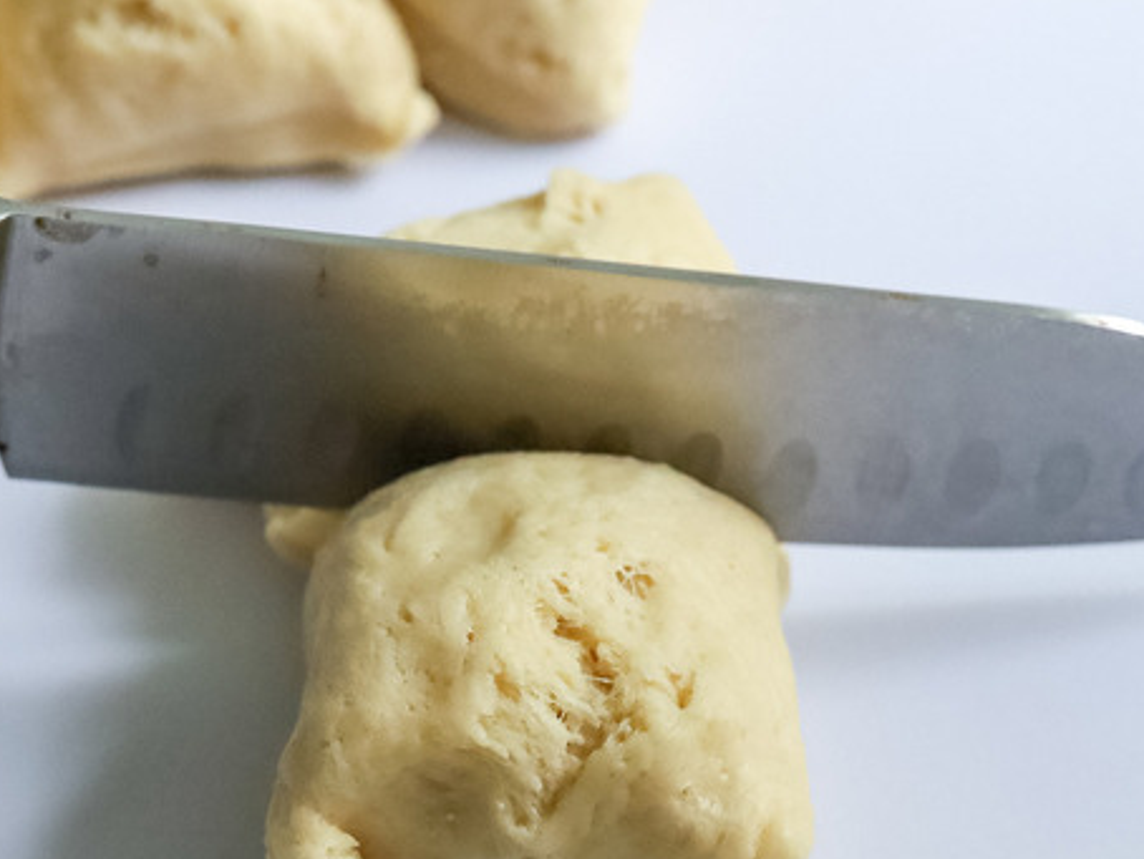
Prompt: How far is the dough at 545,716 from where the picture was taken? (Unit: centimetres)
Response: approximately 30.9cm

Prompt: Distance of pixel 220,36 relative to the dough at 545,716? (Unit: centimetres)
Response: approximately 13.9cm

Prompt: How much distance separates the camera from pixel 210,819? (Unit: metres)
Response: approximately 0.347m

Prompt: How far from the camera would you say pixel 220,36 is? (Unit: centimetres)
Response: approximately 39.9cm

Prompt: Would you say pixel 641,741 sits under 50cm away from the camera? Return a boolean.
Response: true

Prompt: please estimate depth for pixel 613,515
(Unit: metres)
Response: approximately 0.325m

